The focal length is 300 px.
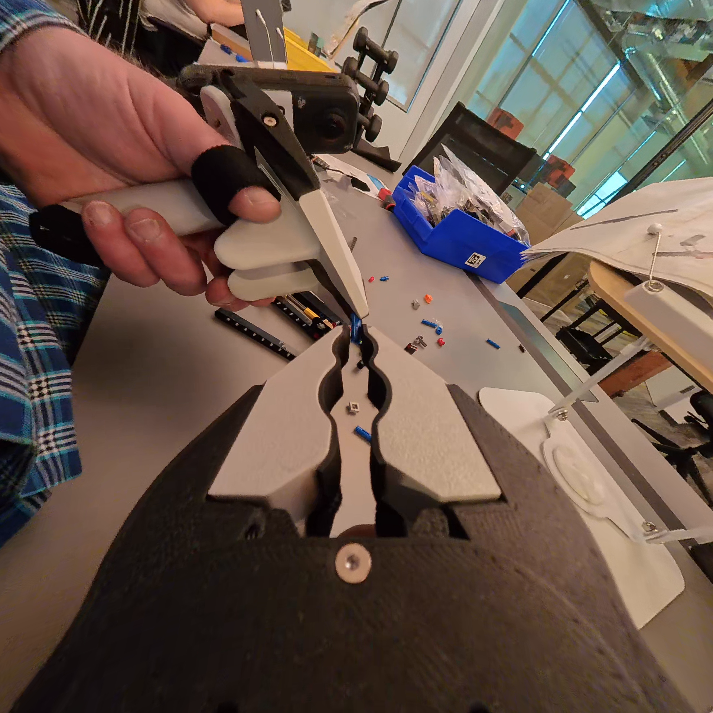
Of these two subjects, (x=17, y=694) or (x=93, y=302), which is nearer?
(x=17, y=694)

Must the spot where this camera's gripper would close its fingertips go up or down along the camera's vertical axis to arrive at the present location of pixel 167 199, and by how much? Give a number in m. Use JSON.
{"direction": "up", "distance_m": 0.064}

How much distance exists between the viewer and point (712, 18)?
2.917 meters

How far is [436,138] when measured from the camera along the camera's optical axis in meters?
1.417

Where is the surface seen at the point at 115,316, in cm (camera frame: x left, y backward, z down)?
(16.5, -20.5, -2.7)

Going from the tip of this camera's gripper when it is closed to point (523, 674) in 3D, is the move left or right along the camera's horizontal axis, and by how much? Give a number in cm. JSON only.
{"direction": "right", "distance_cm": 2.1}

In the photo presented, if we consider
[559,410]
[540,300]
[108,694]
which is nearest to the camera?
[108,694]

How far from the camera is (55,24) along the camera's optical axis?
0.407 feet

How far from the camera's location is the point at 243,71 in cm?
18.8

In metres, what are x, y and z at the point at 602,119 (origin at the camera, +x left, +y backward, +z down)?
(-3.912, -4.757, -3.776)

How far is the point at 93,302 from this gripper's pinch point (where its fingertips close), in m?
0.204

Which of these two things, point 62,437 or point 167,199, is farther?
point 167,199

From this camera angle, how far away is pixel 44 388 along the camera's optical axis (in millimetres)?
110

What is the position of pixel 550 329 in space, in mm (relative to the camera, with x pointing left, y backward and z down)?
(-1978, -3050, -275)

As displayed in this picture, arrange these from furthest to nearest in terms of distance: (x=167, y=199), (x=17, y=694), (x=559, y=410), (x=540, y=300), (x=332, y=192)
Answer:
1. (x=540, y=300)
2. (x=332, y=192)
3. (x=559, y=410)
4. (x=167, y=199)
5. (x=17, y=694)

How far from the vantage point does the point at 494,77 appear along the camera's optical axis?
14.024ft

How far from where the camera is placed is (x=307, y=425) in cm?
8.0

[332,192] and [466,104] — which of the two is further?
[466,104]

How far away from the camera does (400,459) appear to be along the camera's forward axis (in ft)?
0.234

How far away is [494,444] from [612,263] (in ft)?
1.027

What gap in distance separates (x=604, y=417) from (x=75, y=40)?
2.237ft

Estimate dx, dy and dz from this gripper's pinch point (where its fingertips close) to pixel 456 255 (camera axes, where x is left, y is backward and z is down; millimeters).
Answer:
(-211, -481, -199)

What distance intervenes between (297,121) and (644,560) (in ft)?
1.587

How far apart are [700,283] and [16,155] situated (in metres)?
0.425

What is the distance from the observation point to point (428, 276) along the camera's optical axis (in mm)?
548

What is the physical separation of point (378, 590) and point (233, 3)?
2379mm

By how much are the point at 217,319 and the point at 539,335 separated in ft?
2.030
